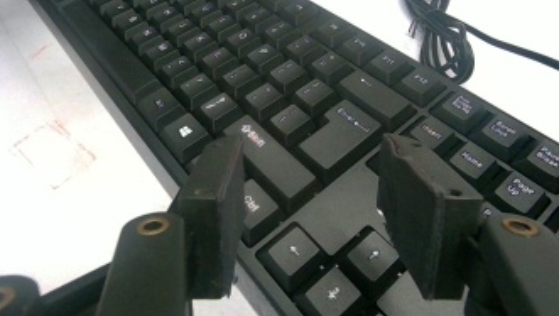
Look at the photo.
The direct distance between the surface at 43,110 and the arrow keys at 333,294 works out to nineteen centimetres.
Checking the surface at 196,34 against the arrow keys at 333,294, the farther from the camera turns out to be the surface at 196,34.
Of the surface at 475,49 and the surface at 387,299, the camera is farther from the surface at 475,49.
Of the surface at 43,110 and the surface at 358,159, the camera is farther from the surface at 43,110.
